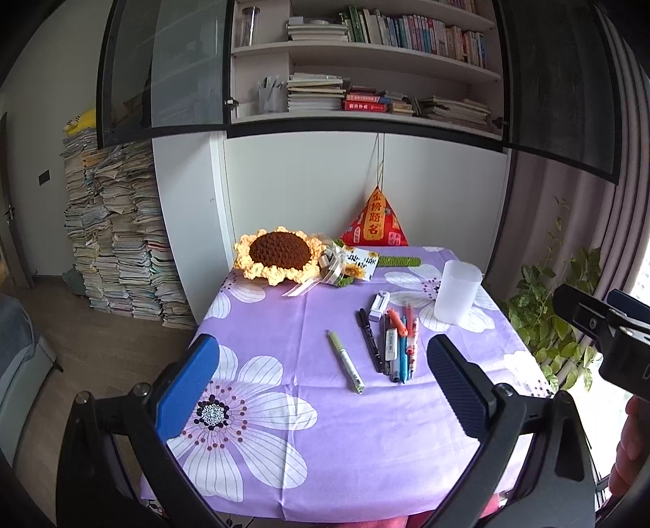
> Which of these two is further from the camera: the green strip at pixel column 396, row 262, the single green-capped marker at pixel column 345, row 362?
the green strip
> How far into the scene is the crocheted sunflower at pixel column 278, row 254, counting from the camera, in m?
0.498 meters
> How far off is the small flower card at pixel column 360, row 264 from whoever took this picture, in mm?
537 millimeters
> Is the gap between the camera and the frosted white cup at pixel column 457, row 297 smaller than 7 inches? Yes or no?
no
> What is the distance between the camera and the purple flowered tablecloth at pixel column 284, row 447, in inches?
8.9 inches
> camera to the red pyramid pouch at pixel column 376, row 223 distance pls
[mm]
713 millimeters
